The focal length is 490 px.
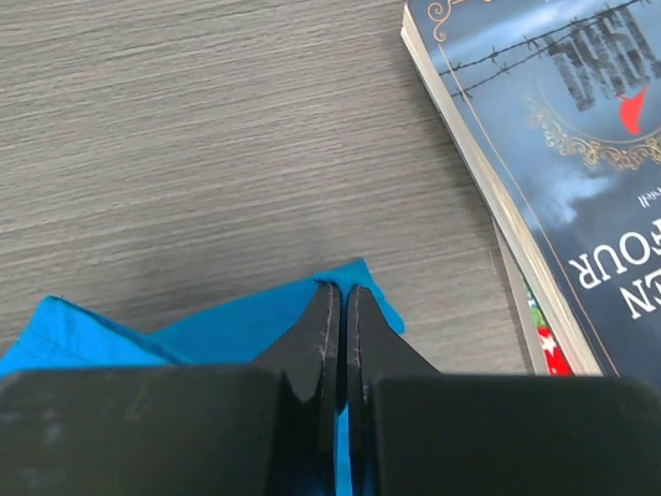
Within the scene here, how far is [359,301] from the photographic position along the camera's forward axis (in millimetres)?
125

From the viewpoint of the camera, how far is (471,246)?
24.0 centimetres

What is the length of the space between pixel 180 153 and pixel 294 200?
2.57 inches

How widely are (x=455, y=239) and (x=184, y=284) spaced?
13.8cm

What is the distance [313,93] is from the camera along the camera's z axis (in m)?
0.256

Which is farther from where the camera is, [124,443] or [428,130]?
[428,130]

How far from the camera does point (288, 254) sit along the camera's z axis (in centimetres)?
24.5

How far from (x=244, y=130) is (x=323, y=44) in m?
0.063

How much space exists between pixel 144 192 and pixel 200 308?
0.219 feet

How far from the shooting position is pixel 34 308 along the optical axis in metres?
0.249

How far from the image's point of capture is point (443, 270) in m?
0.239

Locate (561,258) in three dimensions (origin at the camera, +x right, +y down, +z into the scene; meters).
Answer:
(0.094, 0.004, 0.193)

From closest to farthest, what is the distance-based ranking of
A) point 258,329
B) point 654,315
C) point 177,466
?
point 177,466 → point 654,315 → point 258,329

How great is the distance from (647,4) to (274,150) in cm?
18.9

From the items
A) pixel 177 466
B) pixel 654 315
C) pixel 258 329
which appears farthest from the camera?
pixel 258 329

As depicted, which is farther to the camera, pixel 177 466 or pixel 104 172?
pixel 104 172

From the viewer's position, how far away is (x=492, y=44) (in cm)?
21.0

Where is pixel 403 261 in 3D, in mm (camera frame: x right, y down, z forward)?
(37, 6, 241)

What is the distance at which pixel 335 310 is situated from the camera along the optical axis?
0.390ft

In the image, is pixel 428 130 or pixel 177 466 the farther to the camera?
pixel 428 130

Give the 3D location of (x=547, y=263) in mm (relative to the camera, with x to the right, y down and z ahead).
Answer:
(88, 6, 192)

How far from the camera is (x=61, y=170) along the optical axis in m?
0.258

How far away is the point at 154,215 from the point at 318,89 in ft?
0.351
